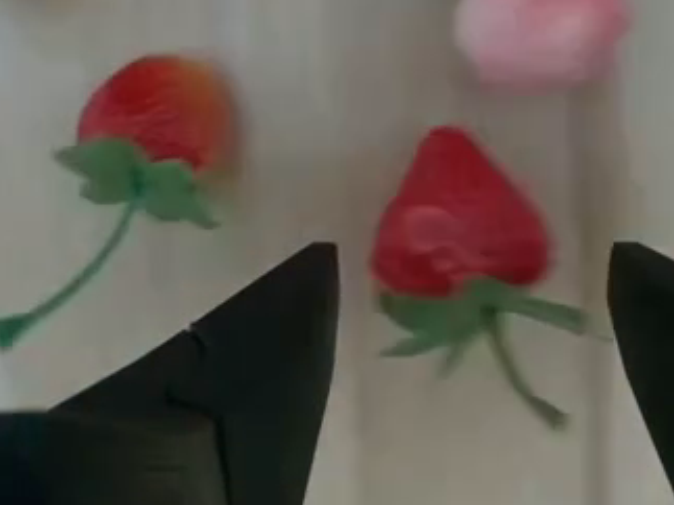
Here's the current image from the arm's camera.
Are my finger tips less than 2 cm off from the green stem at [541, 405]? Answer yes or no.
no

